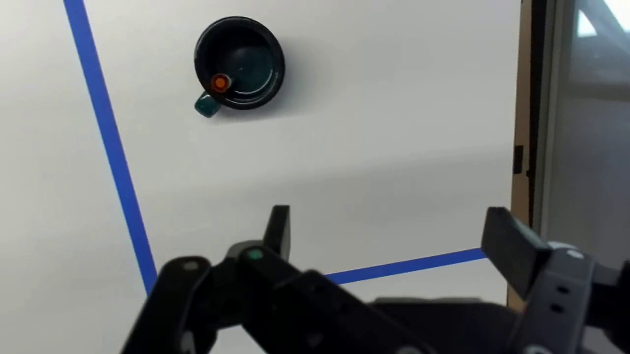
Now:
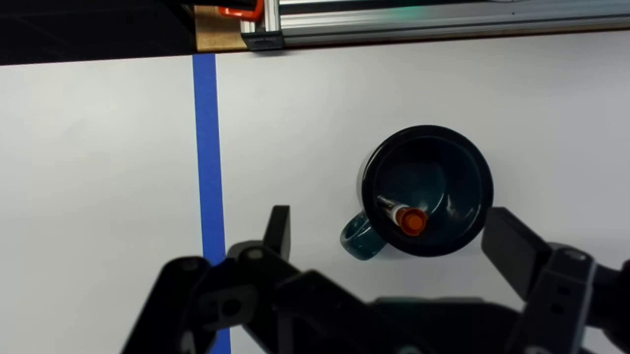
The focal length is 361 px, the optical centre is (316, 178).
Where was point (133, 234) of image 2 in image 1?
[39, 117]
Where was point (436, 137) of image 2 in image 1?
[243, 25]
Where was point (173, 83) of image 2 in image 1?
out of view
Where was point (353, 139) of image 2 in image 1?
[203, 30]
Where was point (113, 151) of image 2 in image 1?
[3, 49]
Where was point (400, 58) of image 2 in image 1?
out of view
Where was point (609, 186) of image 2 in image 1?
[392, 58]
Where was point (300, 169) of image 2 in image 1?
[165, 57]
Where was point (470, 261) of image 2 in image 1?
[299, 118]
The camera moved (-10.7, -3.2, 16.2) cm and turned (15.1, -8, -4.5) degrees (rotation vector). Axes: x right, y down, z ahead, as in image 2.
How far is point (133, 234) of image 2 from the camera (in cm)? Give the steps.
Match in image 1: (39, 117)
Lens distortion: small
Corrected for the turn = (39, 117) rotated by (-15.1, 8, 4.5) degrees = (117, 196)
Parallax in y = 196 − 234 = -38 px
Pixels from centre = 196 − 178 = 18 px
Depth = (focal length × move down − pixels from centre × move ahead) ÷ parallax = (361 × (-3.2) − 18 × 16.2) ÷ (-38) = (-1155.2 − 291.6) ÷ (-38) = -1446.8 ÷ (-38) = 38.1 cm
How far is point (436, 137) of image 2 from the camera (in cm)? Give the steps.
Match in image 1: (243, 25)
Lens distortion: small
Corrected for the turn = (243, 25) rotated by (-15.1, 8, 4.5) degrees = (305, 127)
Parallax in x = 305 − 436 = -131 px
Pixels from centre = 305 − 316 = -11 px
Depth = (focal length × move right − pixels from centre × move ahead) ÷ parallax = (361 × (-10.7) − (-11) × 16.2) ÷ (-131) = (-3862.7 − (-178.2)) ÷ (-131) = -3684.5 ÷ (-131) = 28.1 cm
